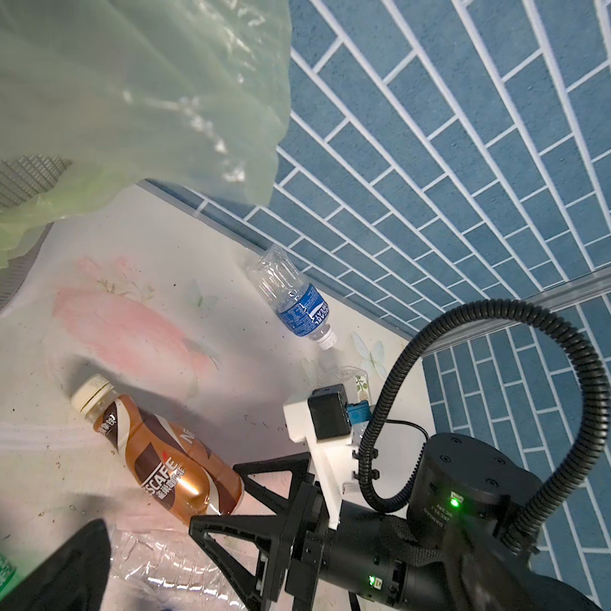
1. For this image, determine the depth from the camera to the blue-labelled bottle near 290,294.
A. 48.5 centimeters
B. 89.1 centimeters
A. 48.5 centimeters
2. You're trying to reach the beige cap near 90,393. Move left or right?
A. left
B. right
A. left
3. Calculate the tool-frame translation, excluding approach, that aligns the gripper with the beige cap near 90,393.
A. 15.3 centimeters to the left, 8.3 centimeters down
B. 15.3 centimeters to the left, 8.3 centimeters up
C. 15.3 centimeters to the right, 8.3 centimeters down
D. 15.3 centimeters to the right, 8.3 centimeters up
A. 15.3 centimeters to the left, 8.3 centimeters down
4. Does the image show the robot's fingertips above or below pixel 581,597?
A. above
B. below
A. above
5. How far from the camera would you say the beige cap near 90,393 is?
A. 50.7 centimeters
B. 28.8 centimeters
B. 28.8 centimeters
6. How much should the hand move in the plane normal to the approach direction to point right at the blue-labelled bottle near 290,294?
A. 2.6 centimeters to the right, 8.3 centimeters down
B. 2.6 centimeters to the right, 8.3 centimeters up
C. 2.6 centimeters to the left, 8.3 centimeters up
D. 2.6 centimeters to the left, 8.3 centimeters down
A. 2.6 centimeters to the right, 8.3 centimeters down
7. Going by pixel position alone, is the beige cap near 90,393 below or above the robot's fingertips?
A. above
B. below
A. above
